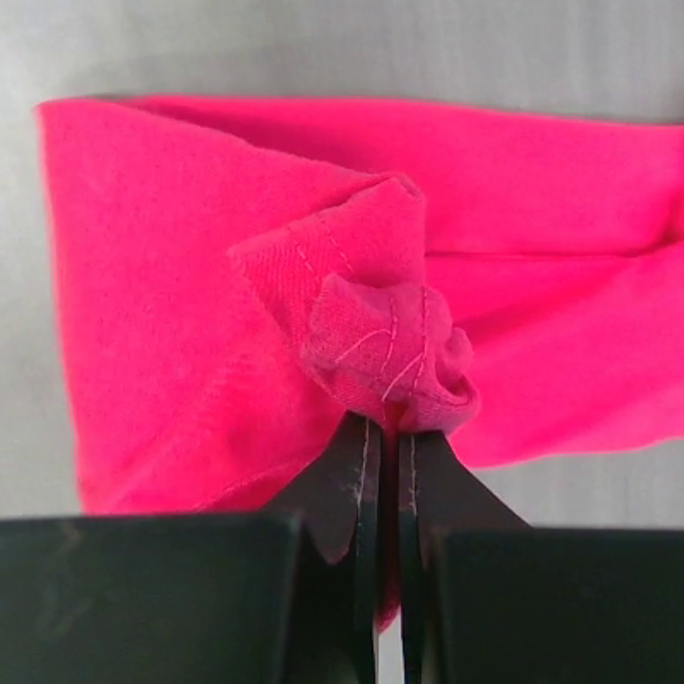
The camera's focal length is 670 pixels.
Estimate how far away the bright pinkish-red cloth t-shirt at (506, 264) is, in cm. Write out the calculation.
Real span ≈ 13.9 cm
Endpoints: (496, 112), (519, 460)
Span in the image = √((519 − 496)² + (460 − 112)²) = 349 px
Depth = focal length × real span / span in the image = 670 × 13.9 / 349 = 26.7 cm
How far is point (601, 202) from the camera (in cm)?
25.7
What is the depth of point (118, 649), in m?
0.03
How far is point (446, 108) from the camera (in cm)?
23.0
